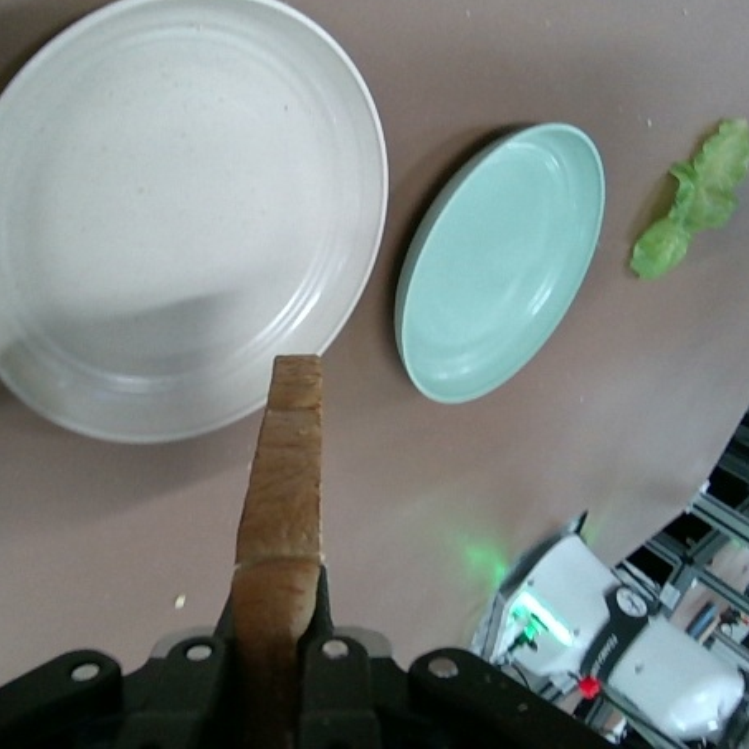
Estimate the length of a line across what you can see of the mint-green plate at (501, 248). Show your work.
Real span ~ 20.2 cm
Edges: (430, 396), (566, 124)
Span in pixels = sqrt((566 - 430)**2 + (396 - 124)**2) = 304 px
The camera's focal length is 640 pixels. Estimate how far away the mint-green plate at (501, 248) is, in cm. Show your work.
Depth = focal length * real span / span in pixels = 640 * 20.2 / 304 = 42.5 cm
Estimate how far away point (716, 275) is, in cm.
80.1
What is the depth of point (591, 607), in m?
0.821
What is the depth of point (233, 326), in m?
0.335
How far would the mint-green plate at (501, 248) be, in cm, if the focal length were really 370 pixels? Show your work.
Depth = focal length * real span / span in pixels = 370 * 20.2 / 304 = 24.6 cm
